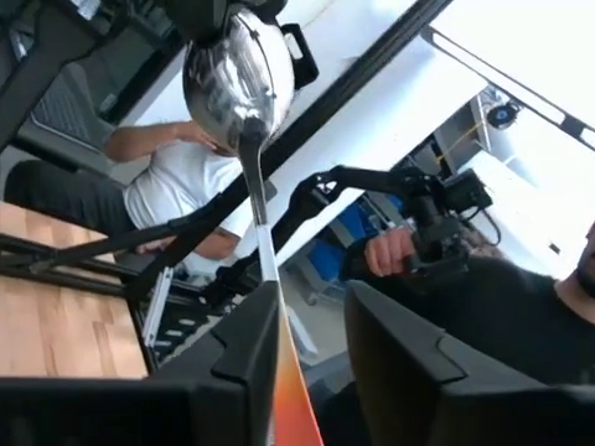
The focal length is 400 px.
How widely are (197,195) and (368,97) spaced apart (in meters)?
2.472

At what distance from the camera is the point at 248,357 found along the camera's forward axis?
0.062 metres

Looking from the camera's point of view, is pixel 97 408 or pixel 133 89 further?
pixel 133 89

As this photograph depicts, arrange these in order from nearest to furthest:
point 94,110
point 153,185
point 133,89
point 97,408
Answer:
point 97,408, point 94,110, point 153,185, point 133,89

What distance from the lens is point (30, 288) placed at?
0.612 meters

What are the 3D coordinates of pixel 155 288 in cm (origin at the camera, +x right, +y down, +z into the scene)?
(-28.1, 12.8, 76.9)

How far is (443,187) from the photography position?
2.410 ft

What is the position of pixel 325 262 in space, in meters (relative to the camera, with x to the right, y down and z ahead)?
(0.276, 0.405, 4.201)

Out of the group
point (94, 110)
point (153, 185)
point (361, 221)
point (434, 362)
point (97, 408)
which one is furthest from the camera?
point (361, 221)

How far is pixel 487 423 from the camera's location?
0.153 feet

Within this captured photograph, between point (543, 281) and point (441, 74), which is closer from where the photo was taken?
point (543, 281)

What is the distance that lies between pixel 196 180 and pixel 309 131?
2.941 ft

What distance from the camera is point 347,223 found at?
13.690 feet

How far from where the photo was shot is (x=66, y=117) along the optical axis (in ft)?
3.047

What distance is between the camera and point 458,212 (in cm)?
71.9

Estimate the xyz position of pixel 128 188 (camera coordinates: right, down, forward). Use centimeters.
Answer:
(-63.7, -12.8, 145.9)

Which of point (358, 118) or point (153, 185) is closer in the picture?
point (153, 185)

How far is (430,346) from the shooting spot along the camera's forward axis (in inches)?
2.68

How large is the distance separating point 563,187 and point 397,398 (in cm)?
482.5

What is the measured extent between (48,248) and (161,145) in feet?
2.976

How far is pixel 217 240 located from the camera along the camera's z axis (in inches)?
58.70

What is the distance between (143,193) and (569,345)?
1.298 metres

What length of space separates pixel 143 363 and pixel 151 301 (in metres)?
0.121
